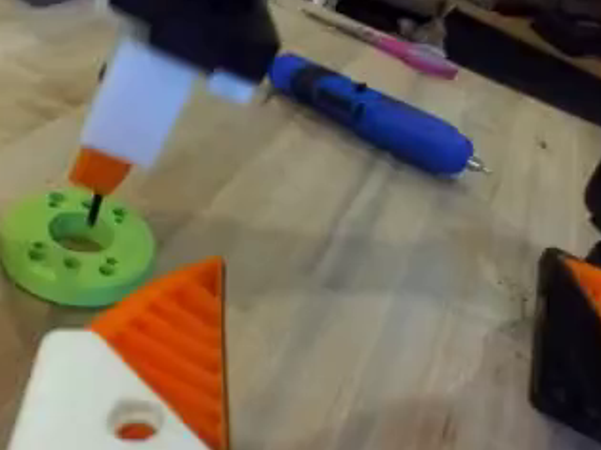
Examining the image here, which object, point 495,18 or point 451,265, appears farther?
point 495,18

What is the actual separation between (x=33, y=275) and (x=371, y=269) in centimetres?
23.9

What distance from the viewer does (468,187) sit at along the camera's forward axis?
0.660 m

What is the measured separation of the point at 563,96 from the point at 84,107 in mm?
1490

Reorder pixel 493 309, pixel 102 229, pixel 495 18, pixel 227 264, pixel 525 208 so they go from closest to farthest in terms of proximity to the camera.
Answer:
pixel 102 229 < pixel 227 264 < pixel 493 309 < pixel 525 208 < pixel 495 18

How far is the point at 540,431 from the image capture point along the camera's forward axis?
423 millimetres

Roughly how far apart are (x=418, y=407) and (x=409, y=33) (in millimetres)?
1097

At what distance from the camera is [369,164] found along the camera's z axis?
2.061ft

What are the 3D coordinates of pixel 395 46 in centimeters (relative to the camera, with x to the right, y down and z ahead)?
(11.7, -22.3, 90.2)

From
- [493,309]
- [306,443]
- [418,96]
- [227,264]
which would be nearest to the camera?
[306,443]

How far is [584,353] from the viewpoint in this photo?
158 millimetres

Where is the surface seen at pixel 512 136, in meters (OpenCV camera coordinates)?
(0.231, -0.097, 0.803)

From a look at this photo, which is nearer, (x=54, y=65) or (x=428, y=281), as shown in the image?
(x=428, y=281)

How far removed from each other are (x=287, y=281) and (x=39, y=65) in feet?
0.972

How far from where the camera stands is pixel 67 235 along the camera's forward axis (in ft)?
1.332

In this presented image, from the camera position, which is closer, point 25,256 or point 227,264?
point 25,256

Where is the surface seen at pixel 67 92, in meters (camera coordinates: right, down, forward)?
(-0.188, -0.107, 0.550)

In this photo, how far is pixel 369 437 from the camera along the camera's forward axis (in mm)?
369

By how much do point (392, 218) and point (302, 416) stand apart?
239 mm

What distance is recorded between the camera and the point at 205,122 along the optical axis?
58.9 centimetres

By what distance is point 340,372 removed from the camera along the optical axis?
15.82 inches

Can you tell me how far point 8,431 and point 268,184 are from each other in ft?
0.978

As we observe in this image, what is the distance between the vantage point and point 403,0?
1396 mm
